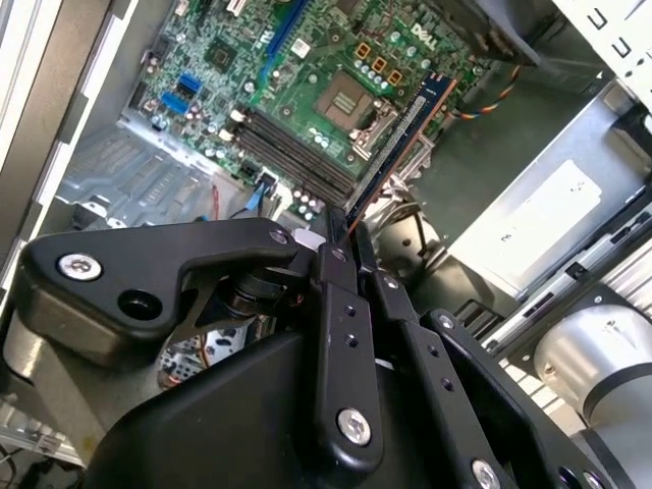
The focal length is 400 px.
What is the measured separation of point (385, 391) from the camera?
8.3 centimetres

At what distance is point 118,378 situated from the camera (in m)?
0.066

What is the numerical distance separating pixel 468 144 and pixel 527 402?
11.01 inches

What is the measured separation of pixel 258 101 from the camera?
1.195 ft

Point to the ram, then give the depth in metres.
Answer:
[402,143], 0.135 metres

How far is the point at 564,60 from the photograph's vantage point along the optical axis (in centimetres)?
27.6

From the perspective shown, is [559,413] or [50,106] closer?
[50,106]

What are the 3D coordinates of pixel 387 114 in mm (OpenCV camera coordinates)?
(58, -119, 372)

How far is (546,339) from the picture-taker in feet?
1.756

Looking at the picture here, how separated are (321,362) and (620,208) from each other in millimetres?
291

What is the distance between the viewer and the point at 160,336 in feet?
0.215

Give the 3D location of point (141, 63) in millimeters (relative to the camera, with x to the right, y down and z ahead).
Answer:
(-153, -150, 333)

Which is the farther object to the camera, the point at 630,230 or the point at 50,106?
the point at 630,230

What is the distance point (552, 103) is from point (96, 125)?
1.130 ft

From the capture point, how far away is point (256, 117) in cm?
36.6

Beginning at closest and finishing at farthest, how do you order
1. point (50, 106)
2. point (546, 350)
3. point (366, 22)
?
1. point (50, 106)
2. point (366, 22)
3. point (546, 350)

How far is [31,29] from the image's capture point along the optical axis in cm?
19.7

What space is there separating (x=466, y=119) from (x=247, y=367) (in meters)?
0.346
